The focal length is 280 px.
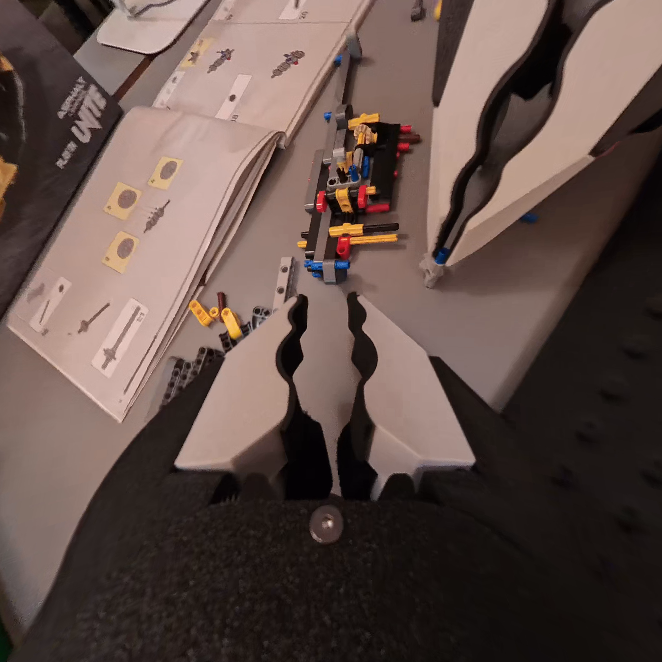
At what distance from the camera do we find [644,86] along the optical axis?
0.084 m

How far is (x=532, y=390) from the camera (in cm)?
13.4

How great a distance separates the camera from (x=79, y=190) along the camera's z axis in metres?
0.303

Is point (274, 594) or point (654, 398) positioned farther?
point (654, 398)

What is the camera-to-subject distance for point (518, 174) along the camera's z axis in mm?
109

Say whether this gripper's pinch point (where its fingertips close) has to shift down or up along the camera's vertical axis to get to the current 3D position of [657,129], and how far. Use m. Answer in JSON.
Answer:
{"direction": "up", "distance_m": 0.104}

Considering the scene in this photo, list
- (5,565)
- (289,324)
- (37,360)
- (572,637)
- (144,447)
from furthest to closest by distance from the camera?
(37,360) > (5,565) > (289,324) > (144,447) > (572,637)

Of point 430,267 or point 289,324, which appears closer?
point 289,324

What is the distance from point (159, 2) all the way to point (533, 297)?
0.565 metres

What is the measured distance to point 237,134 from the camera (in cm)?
23.6

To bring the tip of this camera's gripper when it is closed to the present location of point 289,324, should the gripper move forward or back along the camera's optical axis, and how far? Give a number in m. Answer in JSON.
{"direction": "back", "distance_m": 0.040}

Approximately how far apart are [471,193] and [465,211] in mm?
14

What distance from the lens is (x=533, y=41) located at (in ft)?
0.307

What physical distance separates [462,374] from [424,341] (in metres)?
0.028

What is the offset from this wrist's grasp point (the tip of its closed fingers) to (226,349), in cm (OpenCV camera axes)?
(-7.2, 2.7, 3.9)

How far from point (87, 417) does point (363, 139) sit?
0.990ft

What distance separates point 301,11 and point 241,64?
0.266 ft

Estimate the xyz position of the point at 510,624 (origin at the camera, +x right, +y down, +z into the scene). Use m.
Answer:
(0.025, 0.041, 0.039)

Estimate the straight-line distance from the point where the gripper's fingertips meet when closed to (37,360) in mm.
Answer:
281

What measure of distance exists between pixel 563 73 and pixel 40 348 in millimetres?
387

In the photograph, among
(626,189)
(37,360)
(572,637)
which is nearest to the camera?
(572,637)

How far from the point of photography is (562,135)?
0.098 meters

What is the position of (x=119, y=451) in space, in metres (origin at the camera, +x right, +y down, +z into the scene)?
(-0.153, 0.087, 0.201)

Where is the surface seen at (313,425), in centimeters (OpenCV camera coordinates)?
(-1.1, 5.8, 17.0)

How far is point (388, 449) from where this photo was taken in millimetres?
68

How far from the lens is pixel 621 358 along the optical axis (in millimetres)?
122

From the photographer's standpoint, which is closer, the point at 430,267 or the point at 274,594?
the point at 274,594
